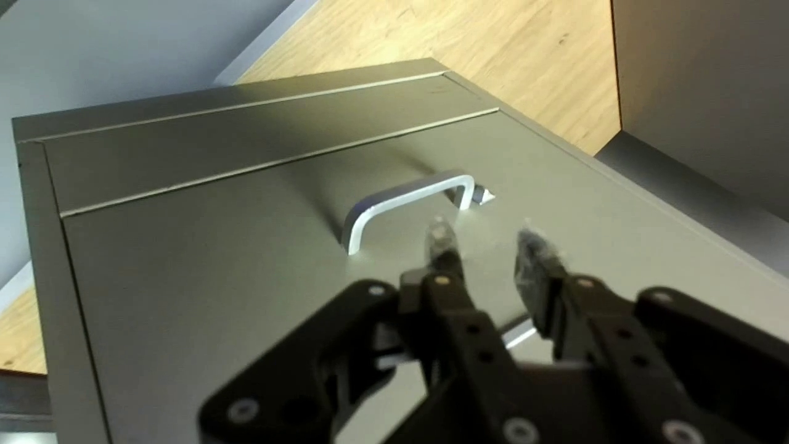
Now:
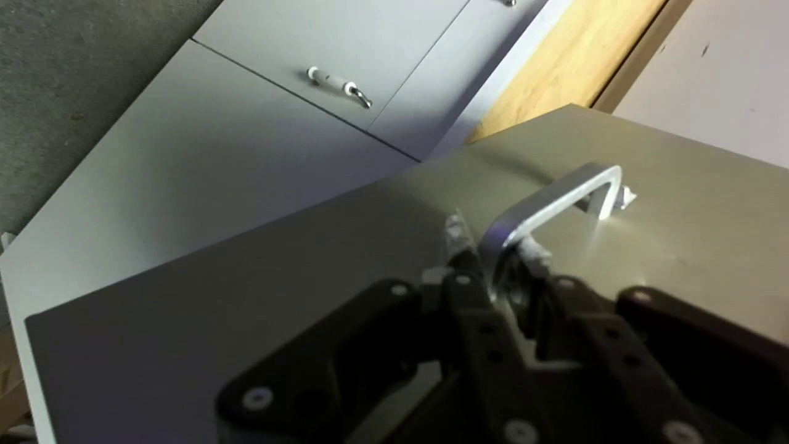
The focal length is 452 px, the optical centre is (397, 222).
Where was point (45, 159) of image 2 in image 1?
out of view
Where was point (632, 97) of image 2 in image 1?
out of view
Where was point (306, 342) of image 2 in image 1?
on the gripper
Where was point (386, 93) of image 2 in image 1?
out of view
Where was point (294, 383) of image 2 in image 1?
on the gripper
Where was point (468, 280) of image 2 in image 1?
on the gripper
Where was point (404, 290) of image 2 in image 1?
on the gripper
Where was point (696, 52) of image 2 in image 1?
out of view
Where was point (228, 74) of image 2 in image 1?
out of view
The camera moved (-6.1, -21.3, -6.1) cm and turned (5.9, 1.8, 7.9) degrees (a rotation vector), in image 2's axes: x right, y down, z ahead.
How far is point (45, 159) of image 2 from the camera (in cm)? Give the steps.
Same point in image 1: out of view, so can't triangulate
Depth ≈ 90.0 cm
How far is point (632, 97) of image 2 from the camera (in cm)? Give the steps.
Same point in image 1: out of view, so can't triangulate
Depth ≈ 63.1 cm
